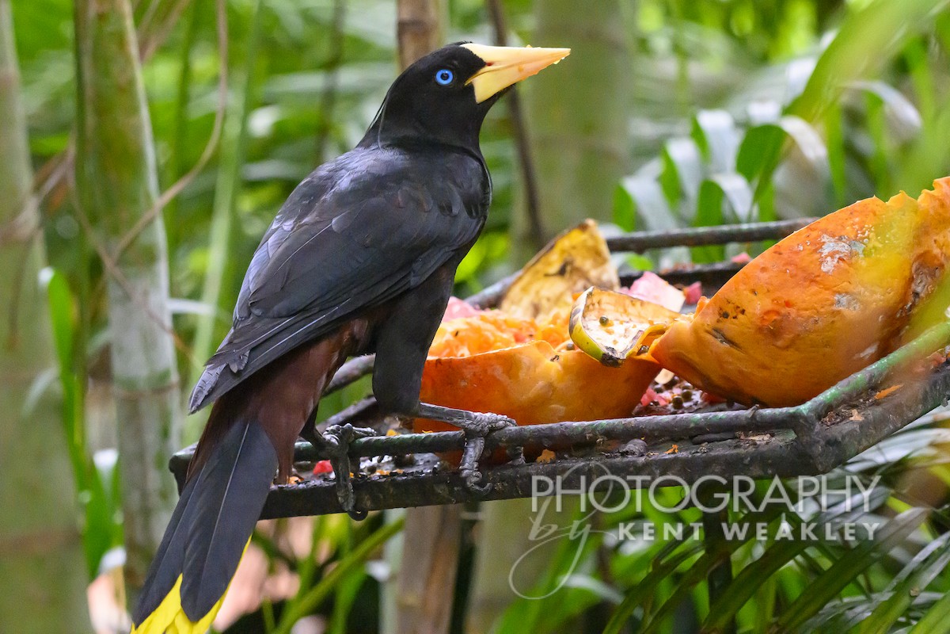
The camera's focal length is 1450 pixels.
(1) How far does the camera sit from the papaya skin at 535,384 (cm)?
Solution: 66.4 cm
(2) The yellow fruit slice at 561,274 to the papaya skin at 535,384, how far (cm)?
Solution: 19.2 cm
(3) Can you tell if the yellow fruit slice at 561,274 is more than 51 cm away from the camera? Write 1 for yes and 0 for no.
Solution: 1
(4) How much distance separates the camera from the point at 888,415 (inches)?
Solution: 23.1 in
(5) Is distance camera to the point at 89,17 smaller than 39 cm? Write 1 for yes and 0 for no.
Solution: 0
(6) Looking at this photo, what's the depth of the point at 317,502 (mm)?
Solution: 659 mm
